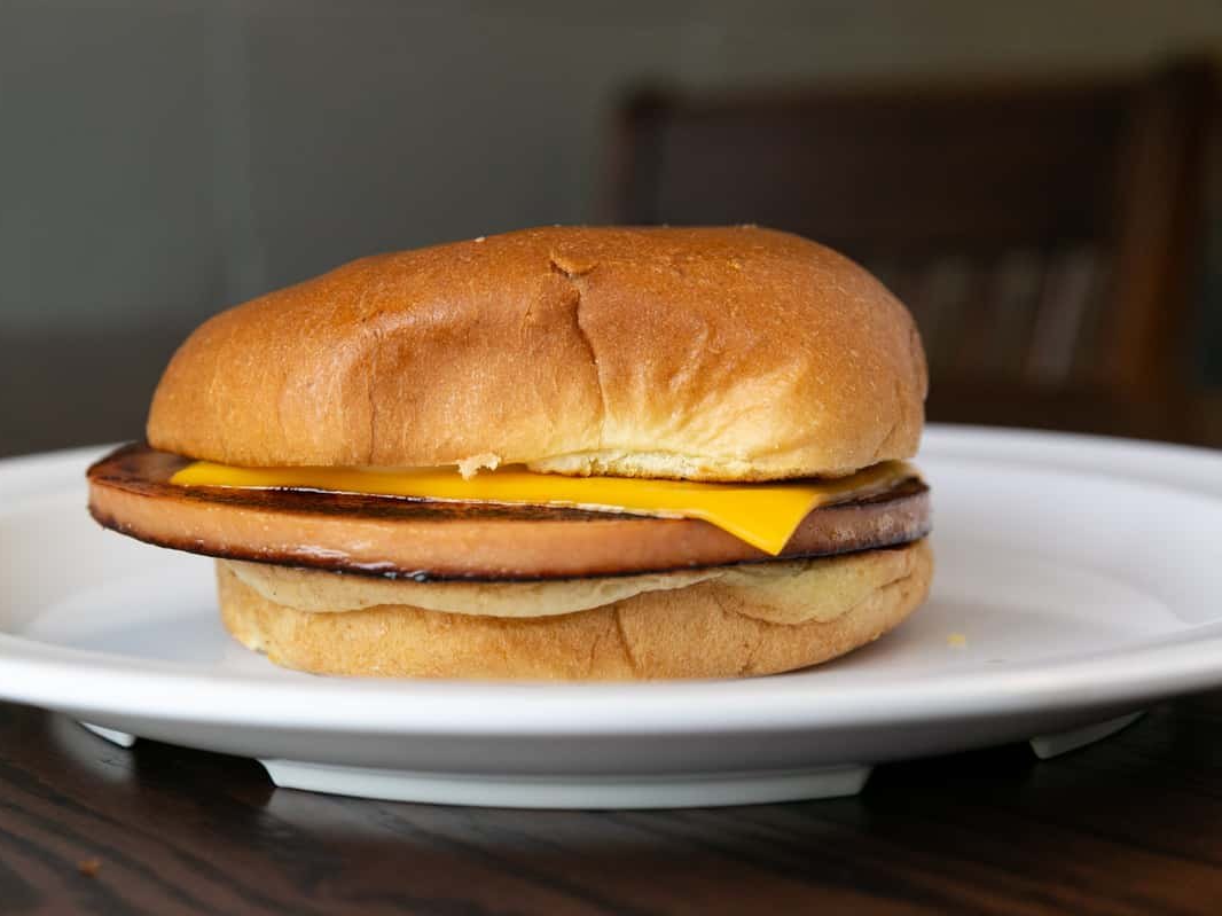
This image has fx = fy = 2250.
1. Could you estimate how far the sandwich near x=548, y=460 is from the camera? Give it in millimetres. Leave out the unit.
305
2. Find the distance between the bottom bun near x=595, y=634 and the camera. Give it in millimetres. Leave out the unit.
303
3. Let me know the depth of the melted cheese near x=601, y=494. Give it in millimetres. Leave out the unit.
294
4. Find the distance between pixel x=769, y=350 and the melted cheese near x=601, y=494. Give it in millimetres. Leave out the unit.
31
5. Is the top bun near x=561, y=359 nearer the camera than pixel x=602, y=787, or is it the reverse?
pixel x=602, y=787
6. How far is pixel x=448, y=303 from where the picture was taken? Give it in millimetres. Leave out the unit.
303
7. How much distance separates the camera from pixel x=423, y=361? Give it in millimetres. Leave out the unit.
305
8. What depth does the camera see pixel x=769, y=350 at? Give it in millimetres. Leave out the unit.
303
